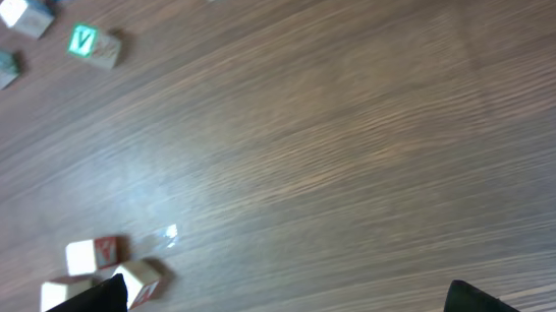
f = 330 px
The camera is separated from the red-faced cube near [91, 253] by 0.299 m.
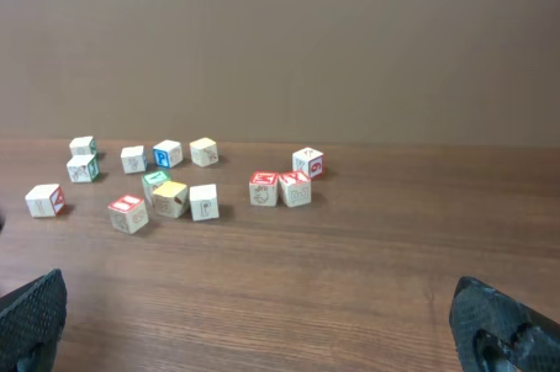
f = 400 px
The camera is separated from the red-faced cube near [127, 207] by 0.441 m.
